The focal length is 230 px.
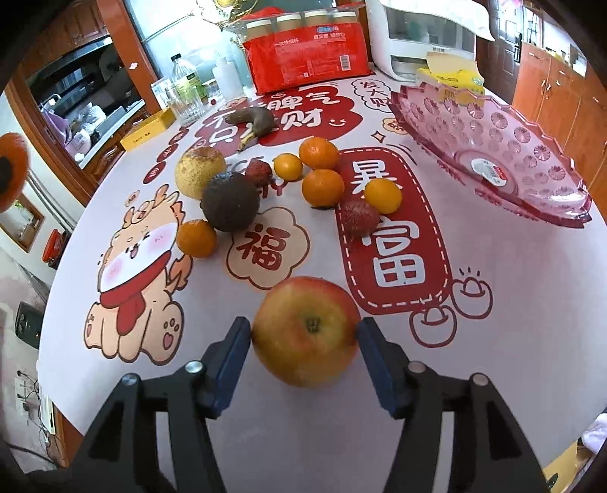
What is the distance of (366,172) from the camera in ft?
0.79

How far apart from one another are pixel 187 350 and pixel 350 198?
0.693 feet

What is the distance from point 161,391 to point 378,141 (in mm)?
328

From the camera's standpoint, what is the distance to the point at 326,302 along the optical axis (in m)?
0.12

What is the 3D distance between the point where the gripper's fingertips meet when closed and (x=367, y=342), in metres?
0.04

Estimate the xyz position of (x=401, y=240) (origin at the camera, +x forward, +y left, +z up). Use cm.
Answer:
(19.0, -8.5, 1.8)

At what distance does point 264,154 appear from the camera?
29.5 cm

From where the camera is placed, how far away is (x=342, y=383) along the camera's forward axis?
0.14 metres

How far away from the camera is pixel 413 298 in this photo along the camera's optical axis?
0.16m

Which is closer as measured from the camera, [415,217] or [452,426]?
[452,426]

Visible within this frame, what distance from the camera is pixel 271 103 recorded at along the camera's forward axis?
0.40 metres

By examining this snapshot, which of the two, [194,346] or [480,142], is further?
[480,142]

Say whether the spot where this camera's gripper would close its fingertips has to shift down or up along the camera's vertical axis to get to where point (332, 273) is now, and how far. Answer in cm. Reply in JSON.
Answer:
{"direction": "up", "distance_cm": 2.6}

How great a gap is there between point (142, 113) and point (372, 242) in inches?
80.81

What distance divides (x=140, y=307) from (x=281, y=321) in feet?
0.64

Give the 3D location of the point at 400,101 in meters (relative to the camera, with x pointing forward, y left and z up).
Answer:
(0.197, -0.107, 0.178)

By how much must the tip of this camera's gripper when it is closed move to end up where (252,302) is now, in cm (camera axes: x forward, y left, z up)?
(5.8, 4.4, 0.2)

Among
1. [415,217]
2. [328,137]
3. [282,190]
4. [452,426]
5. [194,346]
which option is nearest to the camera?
[452,426]

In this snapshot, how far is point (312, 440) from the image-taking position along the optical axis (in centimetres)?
12.6

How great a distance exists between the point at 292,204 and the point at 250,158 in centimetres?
12.3

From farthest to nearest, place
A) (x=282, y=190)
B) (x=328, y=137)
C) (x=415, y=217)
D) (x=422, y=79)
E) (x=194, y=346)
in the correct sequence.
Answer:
1. (x=422, y=79)
2. (x=328, y=137)
3. (x=282, y=190)
4. (x=415, y=217)
5. (x=194, y=346)

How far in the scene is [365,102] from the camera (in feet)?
1.12

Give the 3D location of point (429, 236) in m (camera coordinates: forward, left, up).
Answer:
(0.186, -0.112, 0.022)

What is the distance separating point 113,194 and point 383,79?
0.68 metres

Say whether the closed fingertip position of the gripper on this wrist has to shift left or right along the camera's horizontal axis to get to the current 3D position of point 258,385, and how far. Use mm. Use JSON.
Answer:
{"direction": "left", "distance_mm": 35}

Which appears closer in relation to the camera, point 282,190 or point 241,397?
point 241,397

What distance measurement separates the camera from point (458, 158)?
227 mm
